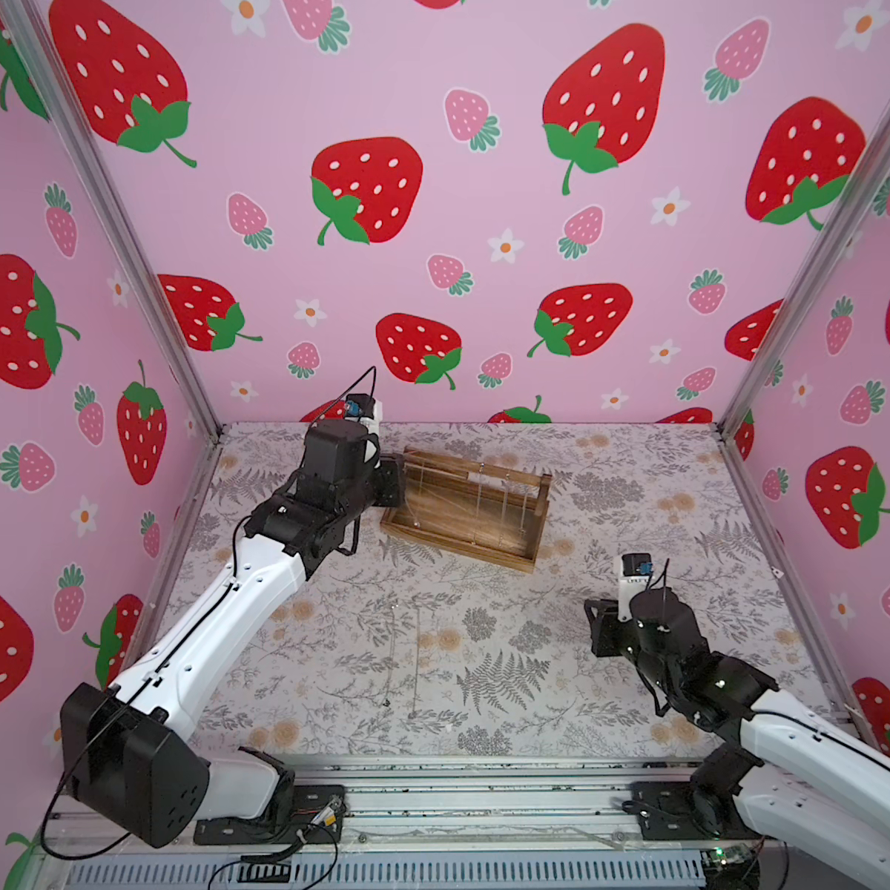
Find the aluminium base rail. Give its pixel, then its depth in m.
(499, 821), 0.753 m
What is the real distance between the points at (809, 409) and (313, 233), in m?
0.96
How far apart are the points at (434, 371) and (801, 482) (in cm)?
74.8
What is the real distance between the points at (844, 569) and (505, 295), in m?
0.76
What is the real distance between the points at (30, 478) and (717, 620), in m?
1.08
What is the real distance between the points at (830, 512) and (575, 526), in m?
0.43
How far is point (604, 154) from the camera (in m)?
0.85
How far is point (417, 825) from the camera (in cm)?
75.0
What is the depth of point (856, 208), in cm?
86.7
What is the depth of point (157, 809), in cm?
40.6
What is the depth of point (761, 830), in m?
0.61
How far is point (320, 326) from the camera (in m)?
1.08
